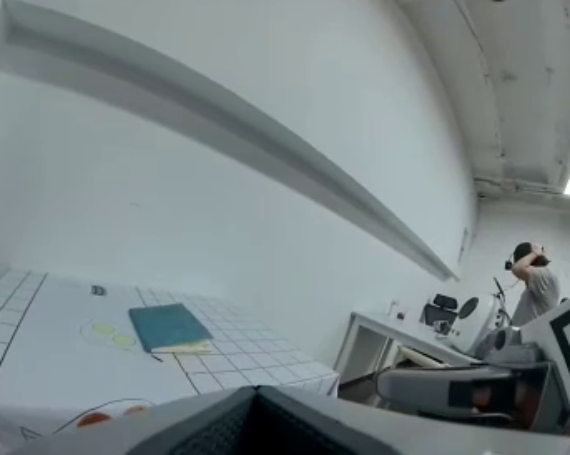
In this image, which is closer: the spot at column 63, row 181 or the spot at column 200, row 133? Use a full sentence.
Comparing the spot at column 63, row 181 with the spot at column 200, row 133, the nearer to the camera is the spot at column 63, row 181.

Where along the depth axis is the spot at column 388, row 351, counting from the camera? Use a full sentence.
The depth at the spot at column 388, row 351 is 227.0cm.

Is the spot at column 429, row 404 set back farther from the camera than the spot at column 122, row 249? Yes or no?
No.

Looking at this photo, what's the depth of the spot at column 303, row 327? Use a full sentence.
From the viewpoint of this photo, the spot at column 303, row 327 is 140.2cm away.

